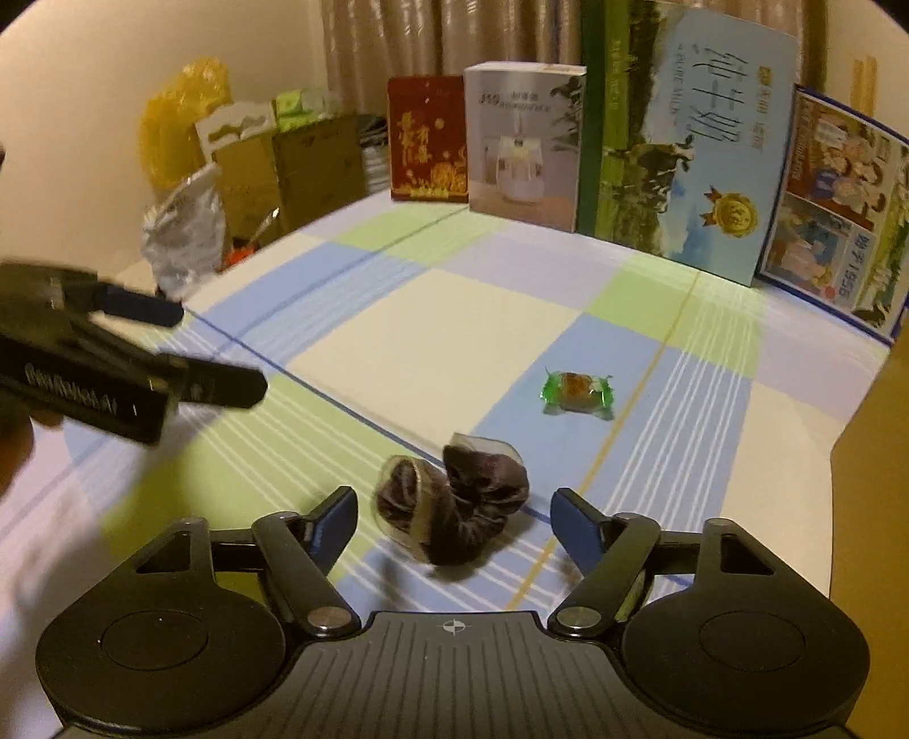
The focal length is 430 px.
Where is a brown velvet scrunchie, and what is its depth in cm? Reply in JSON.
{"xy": [443, 517], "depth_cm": 15.9}
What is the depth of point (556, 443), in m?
0.232
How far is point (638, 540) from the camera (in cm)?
8.1
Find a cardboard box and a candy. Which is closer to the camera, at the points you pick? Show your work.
Cardboard box: at (307, 173), depth ~ 102.0 cm
Candy: at (566, 391), depth ~ 24.2 cm
Depths: 24.2 < 102.0
Answer: candy
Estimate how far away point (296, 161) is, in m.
0.967
